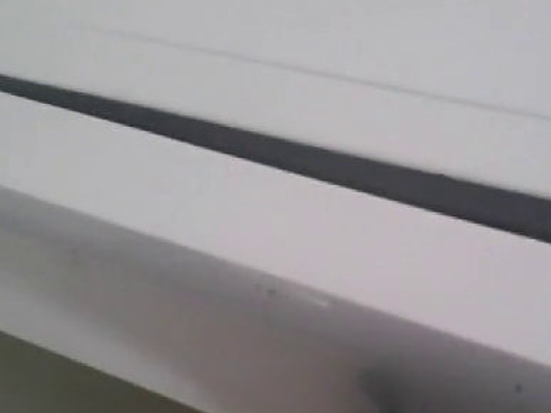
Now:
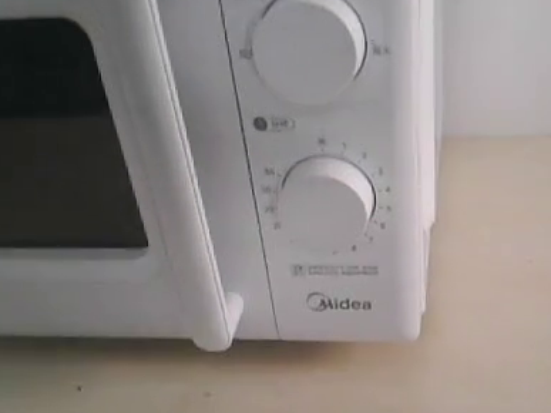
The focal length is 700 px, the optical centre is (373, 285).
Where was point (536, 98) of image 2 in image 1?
out of view
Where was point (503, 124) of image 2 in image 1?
out of view
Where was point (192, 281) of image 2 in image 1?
out of view
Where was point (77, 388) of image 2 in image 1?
out of view
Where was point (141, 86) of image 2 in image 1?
out of view
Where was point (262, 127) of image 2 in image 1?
out of view
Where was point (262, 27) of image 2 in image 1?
out of view
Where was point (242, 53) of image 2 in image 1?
out of view
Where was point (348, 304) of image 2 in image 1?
out of view
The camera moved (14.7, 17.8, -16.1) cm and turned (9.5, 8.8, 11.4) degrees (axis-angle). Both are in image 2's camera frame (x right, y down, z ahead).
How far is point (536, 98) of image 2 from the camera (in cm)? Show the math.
Same point in image 1: out of view, so can't triangulate
Depth by eye: about 62.1 cm
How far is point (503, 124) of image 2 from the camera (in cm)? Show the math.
Same point in image 1: out of view, so can't triangulate
Depth by eye: about 63.9 cm
